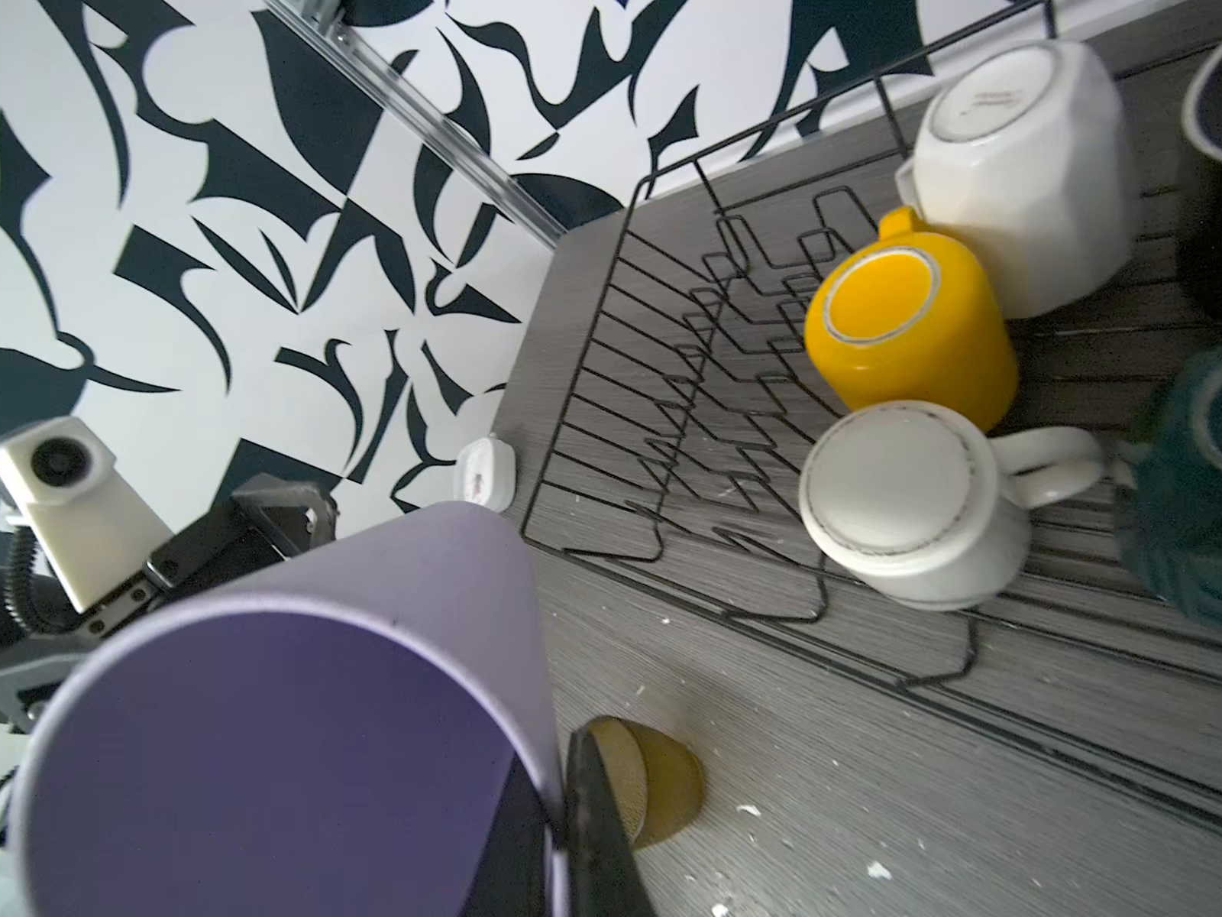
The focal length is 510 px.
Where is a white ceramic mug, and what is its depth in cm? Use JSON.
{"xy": [1018, 176], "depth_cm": 23.0}
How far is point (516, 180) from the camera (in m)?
0.794
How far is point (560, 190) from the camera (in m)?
0.774
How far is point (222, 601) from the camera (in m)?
0.074
